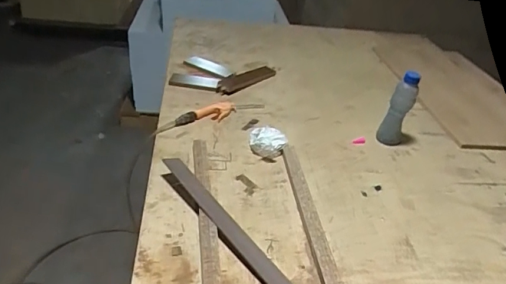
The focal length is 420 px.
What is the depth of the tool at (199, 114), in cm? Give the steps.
Edges: (150, 136), (257, 104)
Physical span across the view ≈ 31.1 cm
Span in the image = √((257 - 150)² + (136 - 104)²) = 112 px
Distance from the camera = focal length · physical span / span in the image = 420 · 31.1 / 112 = 116.6 cm
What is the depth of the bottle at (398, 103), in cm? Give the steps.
Edges: (416, 72), (385, 145)
Physical span across the view ≈ 21.4 cm
Span in the image = √((416 - 385)² + (145 - 72)²) = 79 px
Distance from the camera = focal length · physical span / span in the image = 420 · 21.4 / 79 = 113.8 cm
